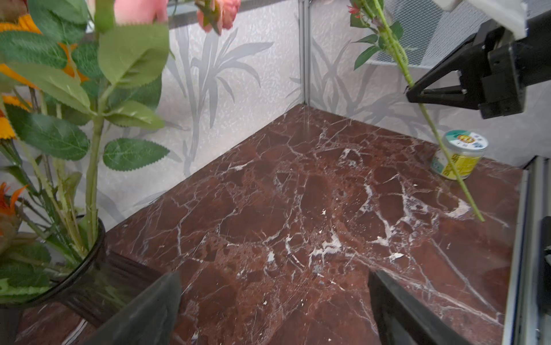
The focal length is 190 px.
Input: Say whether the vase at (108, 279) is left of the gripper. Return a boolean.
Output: true
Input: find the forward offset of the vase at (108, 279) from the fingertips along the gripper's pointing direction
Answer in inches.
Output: 3.9 in along the approach axis.
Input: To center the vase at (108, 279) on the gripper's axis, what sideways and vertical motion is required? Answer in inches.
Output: It's 8.3 in to the left and 5.4 in down.
